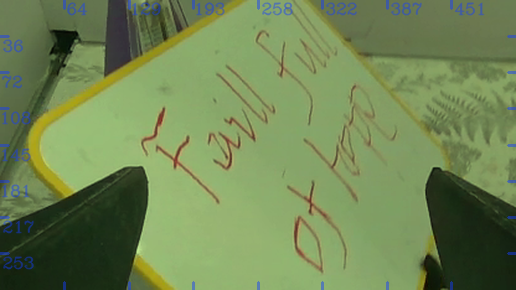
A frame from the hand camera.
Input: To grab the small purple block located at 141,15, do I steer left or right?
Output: left
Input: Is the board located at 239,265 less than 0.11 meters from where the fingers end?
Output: Nope
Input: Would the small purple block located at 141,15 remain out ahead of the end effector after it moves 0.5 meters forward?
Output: Nope
